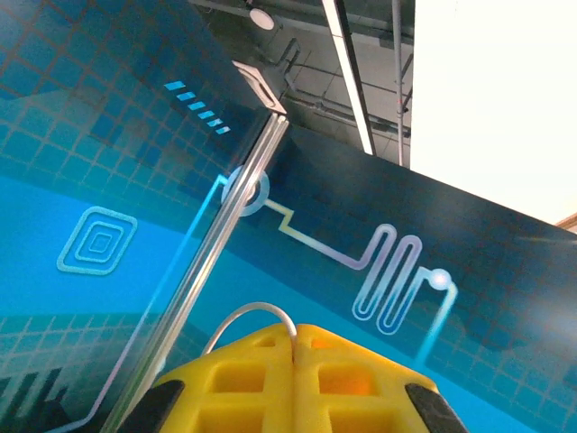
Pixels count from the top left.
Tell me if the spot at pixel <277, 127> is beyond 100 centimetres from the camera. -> no
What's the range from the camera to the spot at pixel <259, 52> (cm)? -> It's 348 centimetres away.
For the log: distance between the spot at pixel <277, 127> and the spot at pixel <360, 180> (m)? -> About 0.23 metres.
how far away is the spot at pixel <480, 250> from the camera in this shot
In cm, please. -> About 65 centimetres from the camera.
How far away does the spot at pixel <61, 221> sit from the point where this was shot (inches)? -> 20 inches.
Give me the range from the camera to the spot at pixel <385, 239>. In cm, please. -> It's 71 centimetres away.
